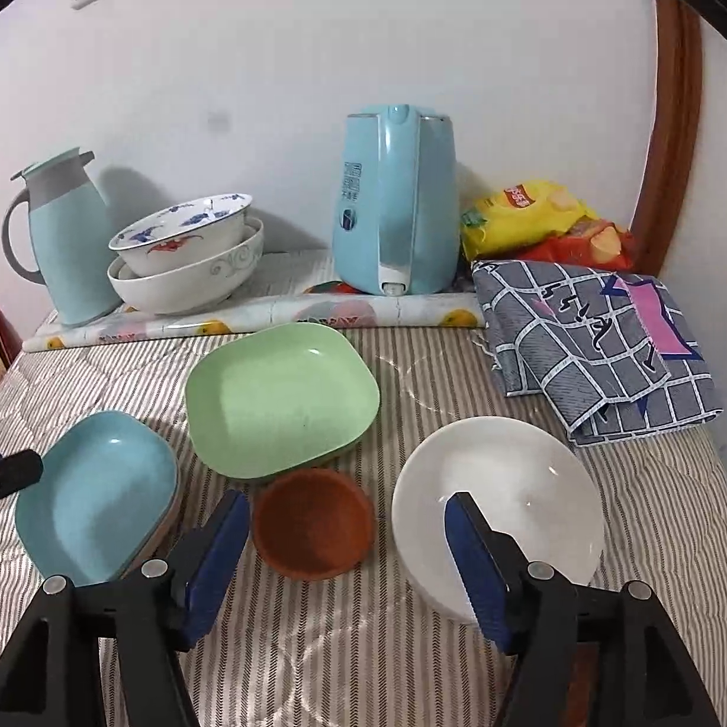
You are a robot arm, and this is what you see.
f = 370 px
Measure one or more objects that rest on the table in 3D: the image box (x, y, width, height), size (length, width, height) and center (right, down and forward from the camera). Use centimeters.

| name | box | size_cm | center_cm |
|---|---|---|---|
| brown bowl | [252, 469, 123, 112] | [7.0, 6.6, 2.6] | [-2.9, 10.0, 20.2] |

